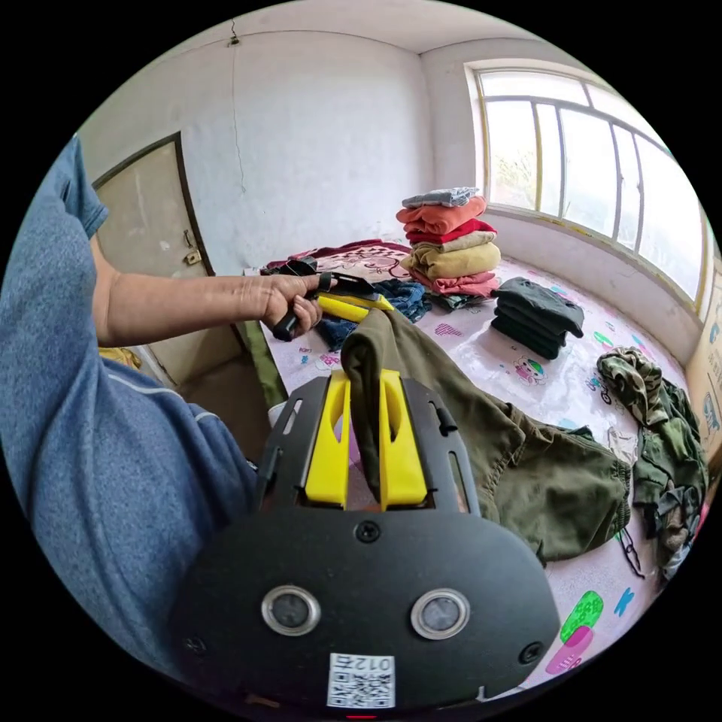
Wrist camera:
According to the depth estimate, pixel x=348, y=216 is 6.5 ft from the camera.
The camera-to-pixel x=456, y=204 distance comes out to 2.3 ft.
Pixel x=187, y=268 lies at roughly 4.9 ft from the camera.
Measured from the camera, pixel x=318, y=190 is 5.4 ft away.
